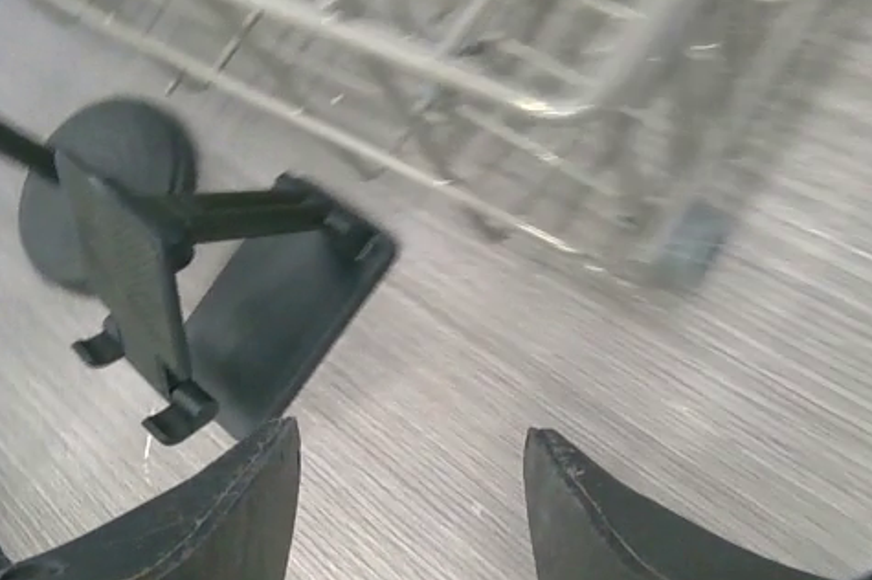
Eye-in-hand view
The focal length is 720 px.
I need the approach-axis distance from the fingertips to the black round disc at (127, 140). Give it in mm.
Answer: 244
Looking at the image, how far left or right of the fingertips is the black round disc at (127, 140)? Give it in mm. Use signs: + is right.
Answer: -151
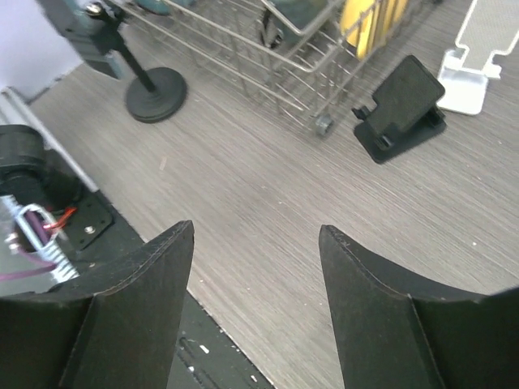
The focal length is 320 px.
I need the approach-axis distance from the fingertips to the stand at (406, 117). Give it in mm.
Answer: 231
Looking at the image, how far left or right of the fingertips is the stand at (406, 117)? Give it in mm. Positive means right.
Answer: 176
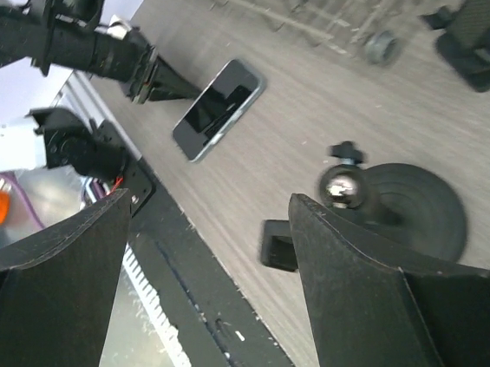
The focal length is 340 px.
I need the approach-axis distance from the fingertips to the phone at (239, 84). Give it in mm.
Answer: 287
Looking at the image, how far left or right of the fingertips is the phone at (239, 84)? Give it in mm. Positive means right.
Answer: 35
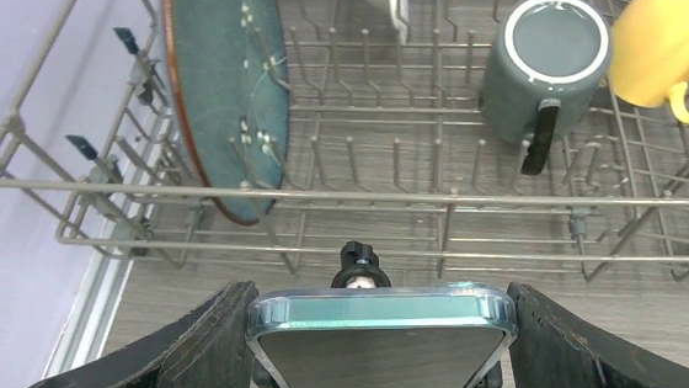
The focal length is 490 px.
I need the approach-axis distance from the fingertips to the yellow mug at (684, 16). Give it in mm.
Answer: 259
Looking at the image, how far left or right of the fingertips is the phone at (351, 355)? Give it in mm. Count right as positive.
Answer: -9
